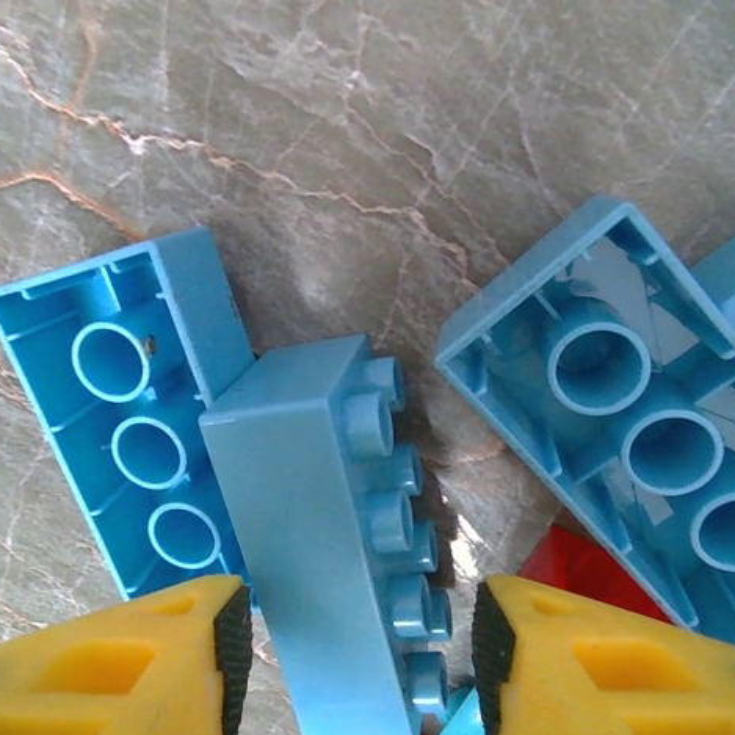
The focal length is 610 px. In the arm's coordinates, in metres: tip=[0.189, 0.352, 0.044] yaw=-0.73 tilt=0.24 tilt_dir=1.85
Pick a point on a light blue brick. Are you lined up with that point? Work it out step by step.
Light blue brick: pixel (307, 516)
Where the gripper would land: (363, 601)
Offset right in the picture ≈ -0.007 m
Offset up in the picture ≈ 0.017 m
Picture right, in the arm's axes = (cos(yaw), sin(yaw)) = (cos(-0.73), sin(-0.73)) = (0.745, -0.667)
Picture up, in the arm's axes = (-sin(yaw), cos(yaw)) = (0.667, 0.745)
Move = offset right × picture right + offset up × picture up = -0.007 × (0.745, -0.667) + 0.017 × (0.667, 0.745) = (0.006, 0.017) m
New position = tip + move = (0.189, 0.352) + (0.006, 0.017) = (0.195, 0.369) m
Length of the move = √(0.006² + 0.017²) = 0.018 m
Lined up (within 0.02 m)? 0.018 < 0.02, so yes
